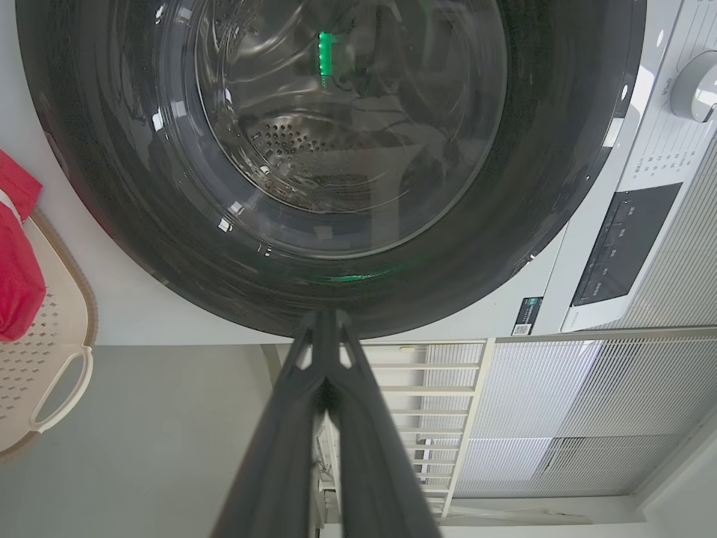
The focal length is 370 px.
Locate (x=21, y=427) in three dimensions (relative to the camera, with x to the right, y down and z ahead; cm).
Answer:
(-38.7, 18.2, 36.1)

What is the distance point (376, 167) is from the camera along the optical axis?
437mm

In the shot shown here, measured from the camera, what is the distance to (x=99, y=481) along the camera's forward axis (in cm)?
63.9

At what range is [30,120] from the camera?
14.70 inches

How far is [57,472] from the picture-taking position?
534mm

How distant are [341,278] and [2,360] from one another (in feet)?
1.497

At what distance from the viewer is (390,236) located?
0.446 metres

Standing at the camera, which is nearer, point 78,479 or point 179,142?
point 179,142

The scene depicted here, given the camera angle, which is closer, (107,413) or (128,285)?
(128,285)

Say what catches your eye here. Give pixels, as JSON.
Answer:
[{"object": "door", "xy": [94, 187]}, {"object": "control panel", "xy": [624, 242]}]

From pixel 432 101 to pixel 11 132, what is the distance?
0.479 metres

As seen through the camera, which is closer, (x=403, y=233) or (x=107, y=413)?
(x=403, y=233)

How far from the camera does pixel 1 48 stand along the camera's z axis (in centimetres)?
34.3

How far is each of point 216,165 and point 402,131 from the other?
217 mm

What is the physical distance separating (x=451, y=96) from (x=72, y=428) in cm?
77.8

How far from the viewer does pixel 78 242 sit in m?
0.428

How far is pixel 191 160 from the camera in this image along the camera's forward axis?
402 millimetres

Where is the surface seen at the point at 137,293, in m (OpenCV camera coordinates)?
(-0.299, 0.032, 0.459)
